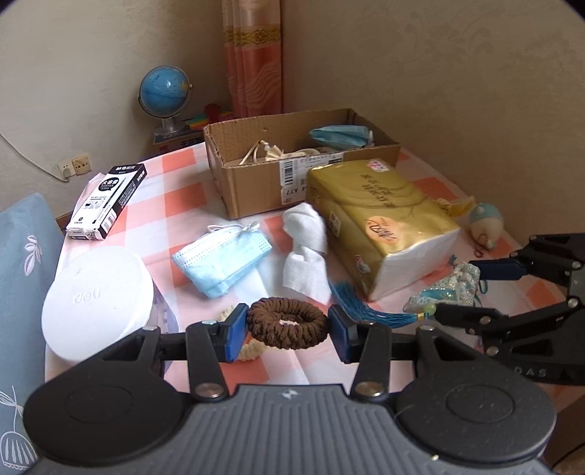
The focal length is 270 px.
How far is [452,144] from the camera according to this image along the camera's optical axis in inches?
13.94

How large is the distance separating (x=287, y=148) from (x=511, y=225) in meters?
0.357

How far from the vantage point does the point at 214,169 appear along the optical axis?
32.5 centimetres

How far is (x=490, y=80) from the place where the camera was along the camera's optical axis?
24.3cm

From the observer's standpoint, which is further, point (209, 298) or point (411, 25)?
point (411, 25)

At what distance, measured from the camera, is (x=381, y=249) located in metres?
0.192

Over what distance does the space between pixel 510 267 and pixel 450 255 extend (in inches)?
4.10

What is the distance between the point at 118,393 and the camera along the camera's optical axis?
0.167ft

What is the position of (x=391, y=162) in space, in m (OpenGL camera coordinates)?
(0.132, 0.107, -0.325)

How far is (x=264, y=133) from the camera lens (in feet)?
1.219

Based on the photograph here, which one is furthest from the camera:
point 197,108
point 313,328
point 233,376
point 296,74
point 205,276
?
point 197,108

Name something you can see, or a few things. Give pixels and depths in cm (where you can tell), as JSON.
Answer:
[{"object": "checked tablecloth", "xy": [182, 190], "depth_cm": 34.9}, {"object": "brown hair tie", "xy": [287, 326]}]

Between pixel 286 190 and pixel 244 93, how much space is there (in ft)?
2.181

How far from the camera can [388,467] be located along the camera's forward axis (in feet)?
0.118

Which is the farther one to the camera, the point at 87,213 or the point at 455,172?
the point at 455,172

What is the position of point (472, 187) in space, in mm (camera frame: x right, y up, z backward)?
(281, 90, -345)

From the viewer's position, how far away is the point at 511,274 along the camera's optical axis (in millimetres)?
160

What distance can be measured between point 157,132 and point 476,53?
3.599ft
